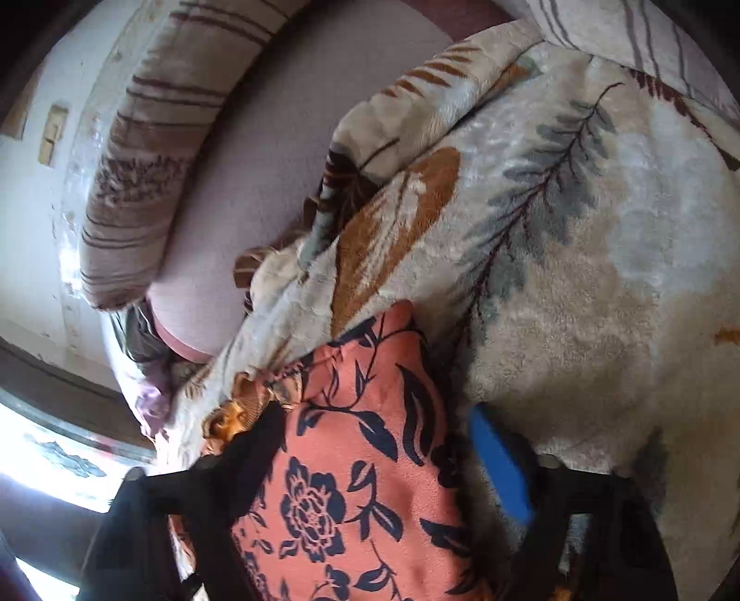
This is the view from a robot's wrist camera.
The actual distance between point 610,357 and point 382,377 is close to 0.107 metres.
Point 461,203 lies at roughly 0.171 metres from the camera.
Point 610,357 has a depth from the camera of 0.084 metres.
